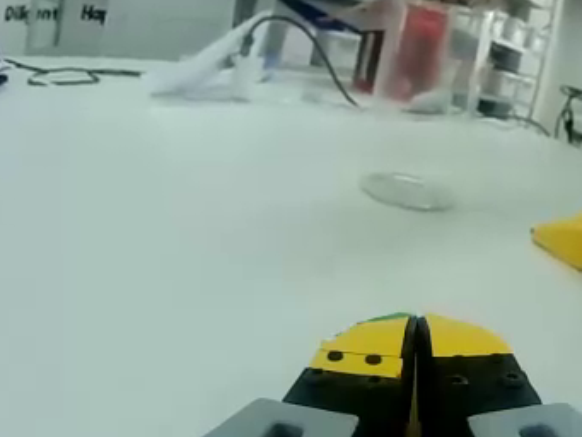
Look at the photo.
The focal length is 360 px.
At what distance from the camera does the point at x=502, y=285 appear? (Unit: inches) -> 6.2 in.
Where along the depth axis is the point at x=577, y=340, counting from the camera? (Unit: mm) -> 115 mm.
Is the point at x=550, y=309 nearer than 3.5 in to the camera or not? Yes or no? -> No.
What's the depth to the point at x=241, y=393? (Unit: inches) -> 4.1 in.
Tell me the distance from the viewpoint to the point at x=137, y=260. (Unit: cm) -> 16.0 cm.
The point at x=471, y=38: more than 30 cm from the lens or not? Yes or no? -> No.
